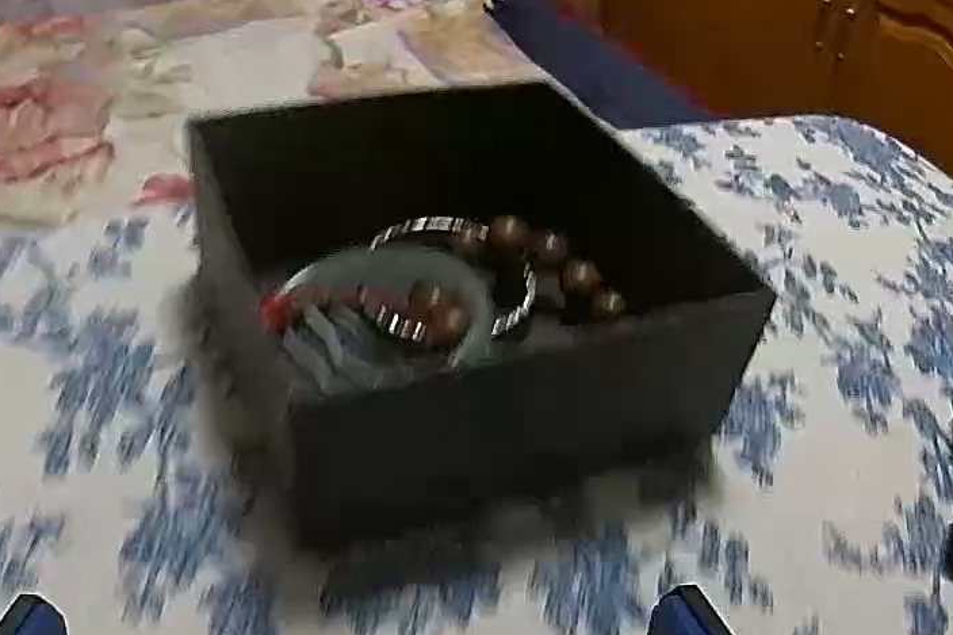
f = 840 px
black open box in view: true
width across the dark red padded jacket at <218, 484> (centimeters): dark red padded jacket not found
